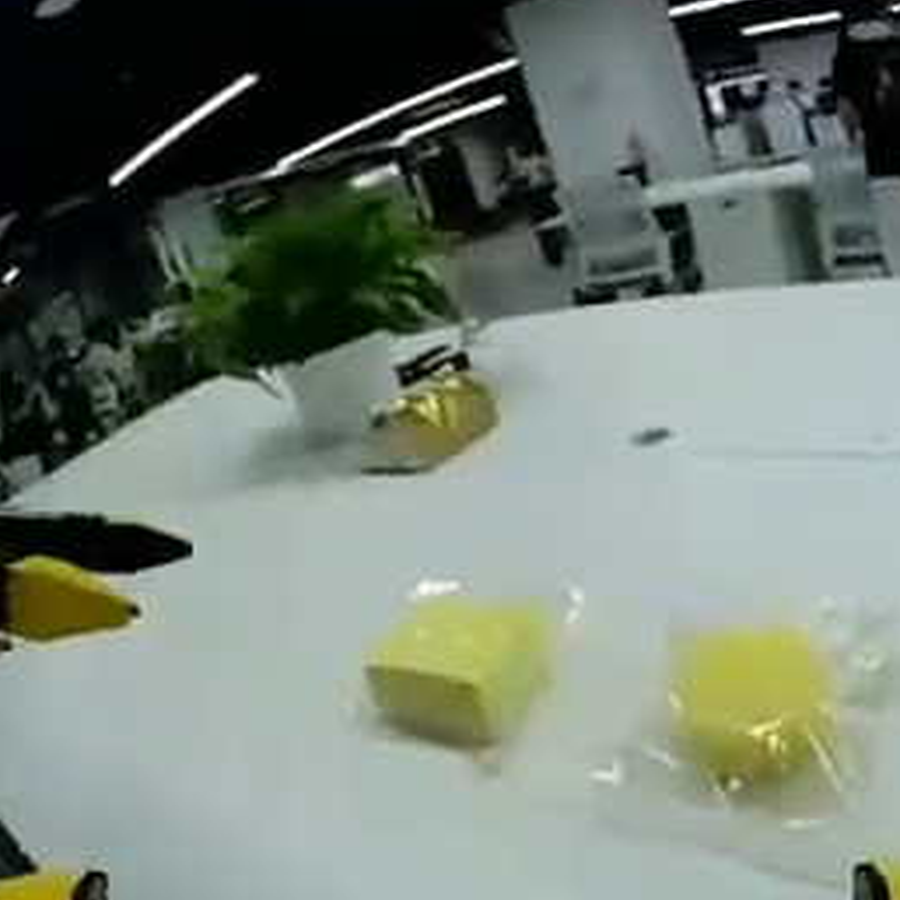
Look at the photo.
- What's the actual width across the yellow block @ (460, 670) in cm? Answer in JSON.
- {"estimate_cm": 10.2}
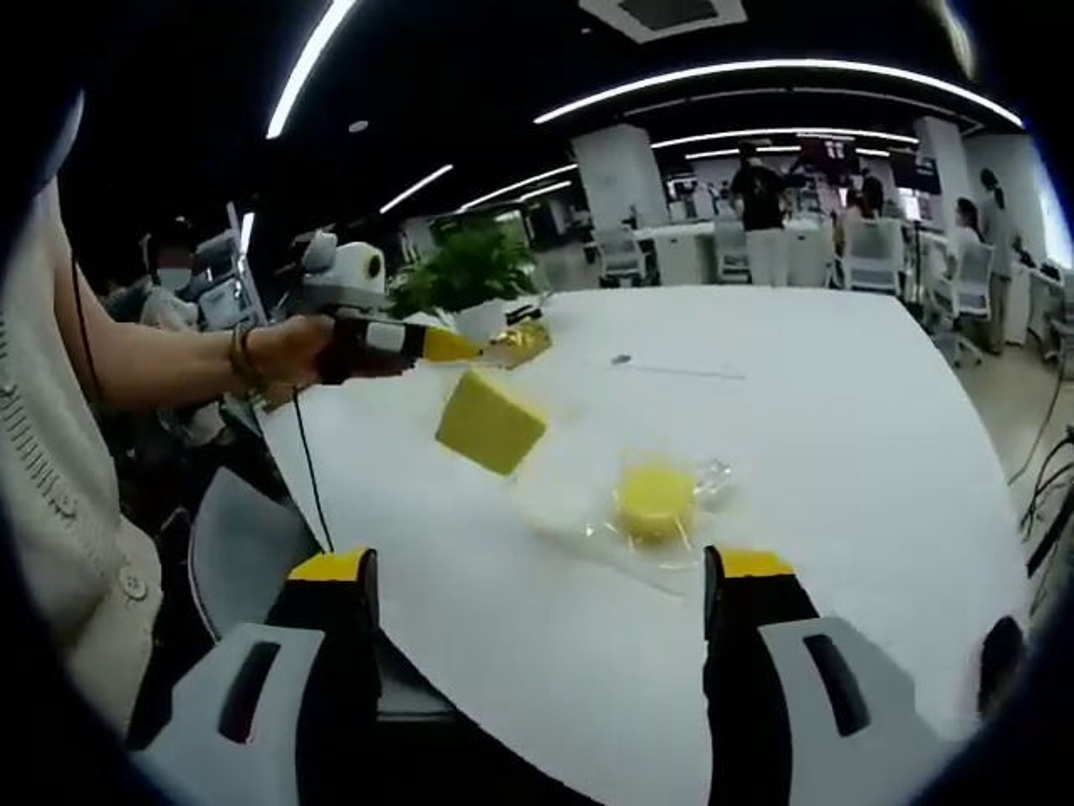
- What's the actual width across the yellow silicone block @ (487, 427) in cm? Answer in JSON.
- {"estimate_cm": 8.4}
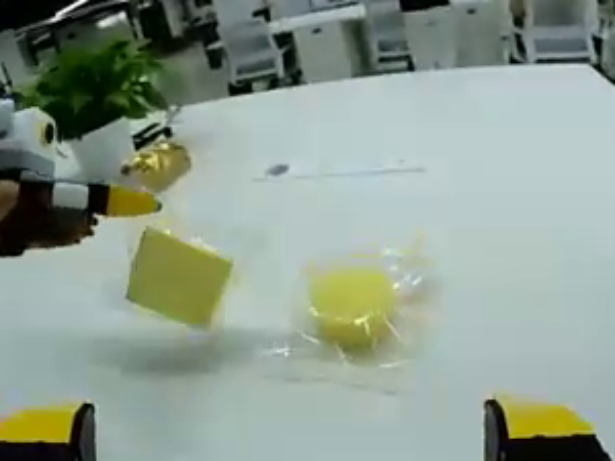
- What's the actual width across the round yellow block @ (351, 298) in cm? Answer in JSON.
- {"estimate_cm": 7.2}
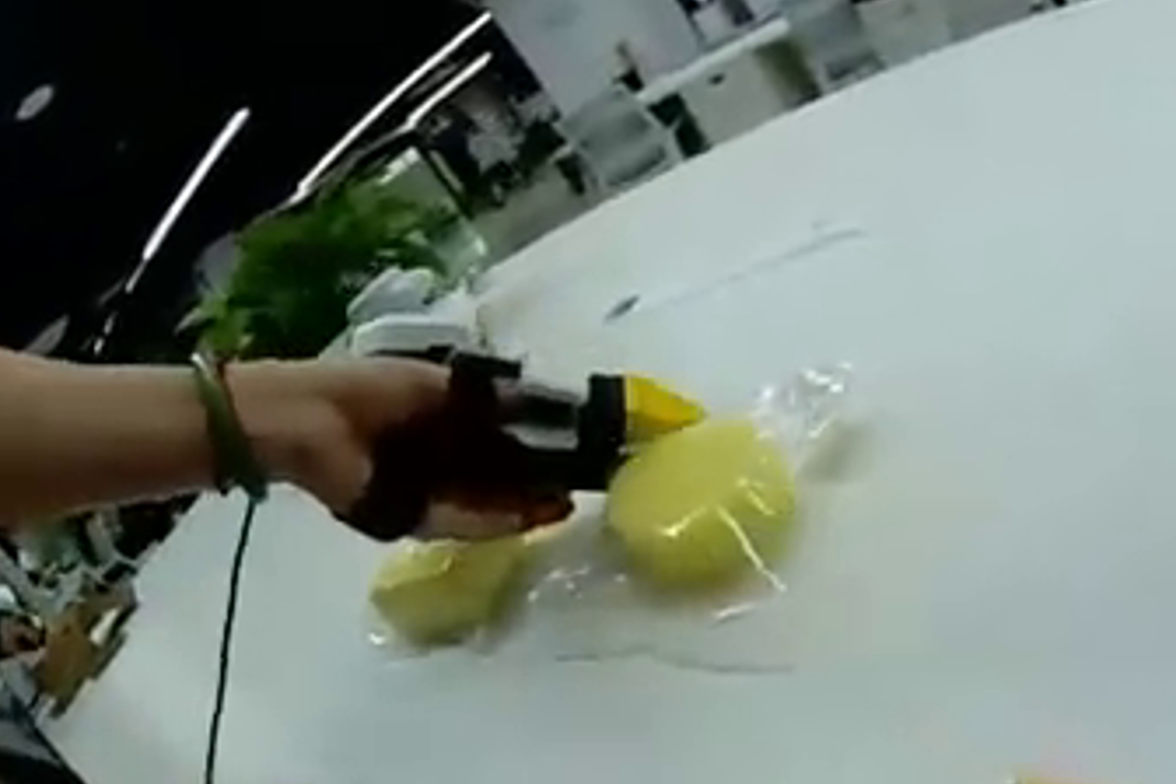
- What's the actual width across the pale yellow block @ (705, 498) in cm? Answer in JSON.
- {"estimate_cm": 8.1}
